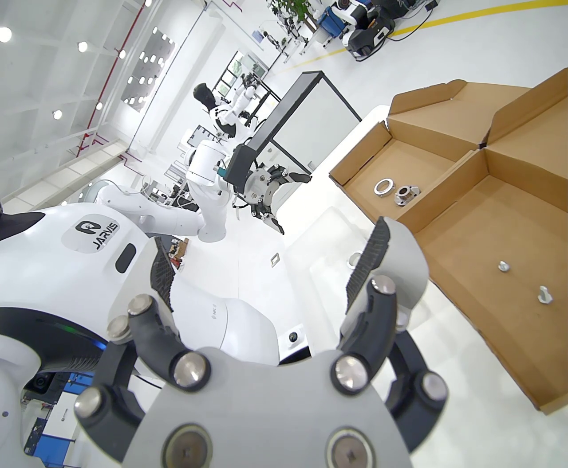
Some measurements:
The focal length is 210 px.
### So how far away from us is the spot at (290,62) in this picture? No need to be exact.
4.4 m

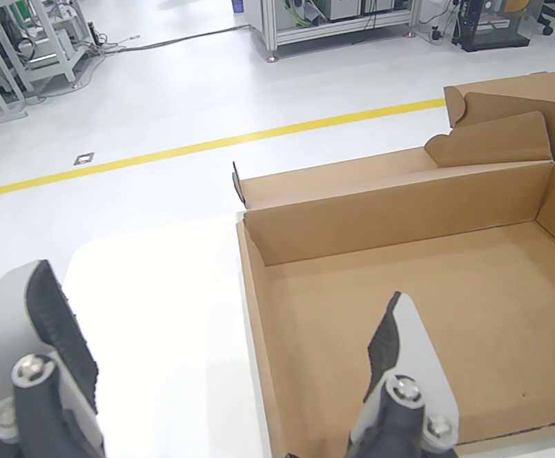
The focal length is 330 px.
### So how far away from us is the spot at (193,179) in this picture? No need to be exact.
1.8 m

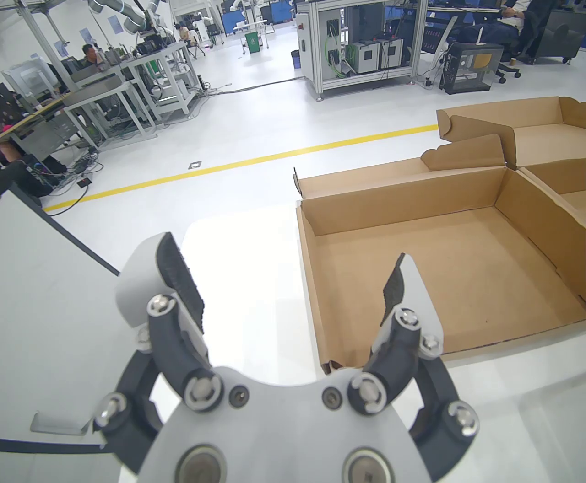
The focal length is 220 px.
### So how far away from us is the spot at (375,39) in this picture? No need to be exact.
2.4 m

